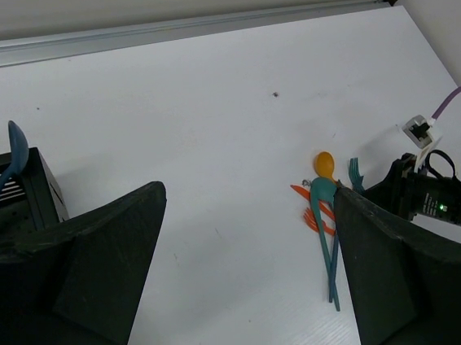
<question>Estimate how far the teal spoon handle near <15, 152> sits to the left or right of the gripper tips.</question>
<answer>left: 190 millimetres</answer>
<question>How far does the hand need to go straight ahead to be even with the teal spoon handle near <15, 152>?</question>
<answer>roughly 78 millimetres</answer>
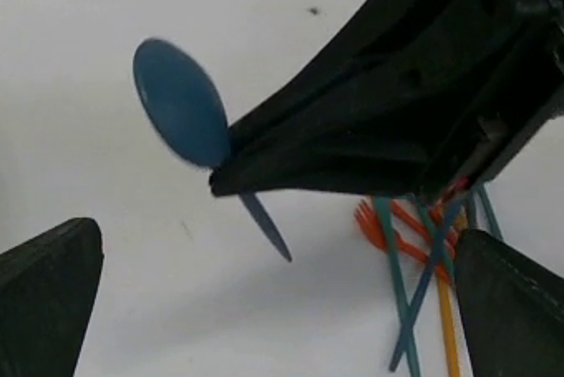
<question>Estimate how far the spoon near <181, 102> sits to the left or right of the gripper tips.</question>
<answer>left: 30 millimetres</answer>
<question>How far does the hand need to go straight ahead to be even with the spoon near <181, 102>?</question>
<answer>roughly 56 millimetres</answer>
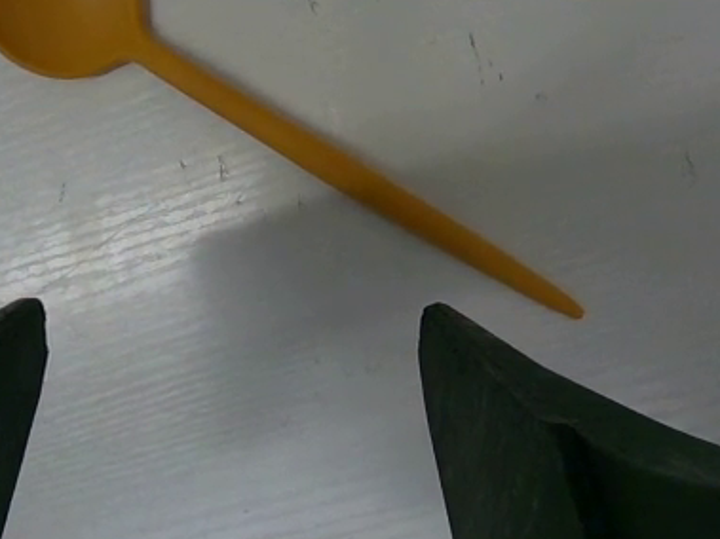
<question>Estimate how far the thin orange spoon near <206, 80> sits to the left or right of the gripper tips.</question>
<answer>left: 8 millimetres</answer>
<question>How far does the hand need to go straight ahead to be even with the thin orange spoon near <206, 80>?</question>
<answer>roughly 70 millimetres</answer>
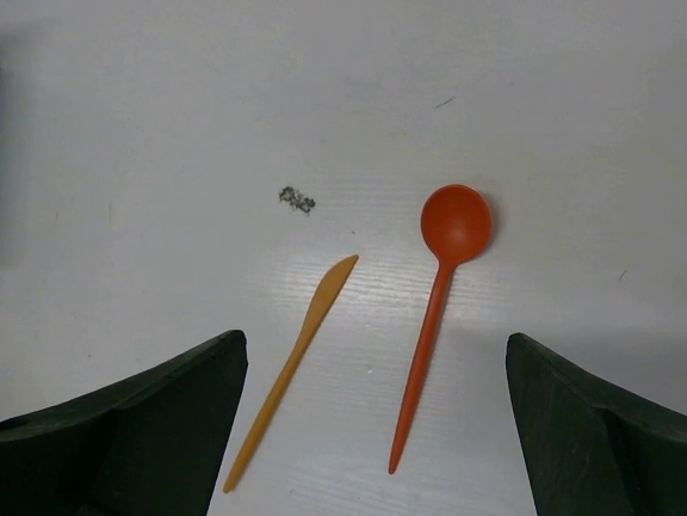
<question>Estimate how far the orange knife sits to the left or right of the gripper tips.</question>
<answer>left: 61 millimetres</answer>
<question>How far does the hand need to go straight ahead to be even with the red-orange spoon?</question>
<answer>roughly 117 millimetres</answer>
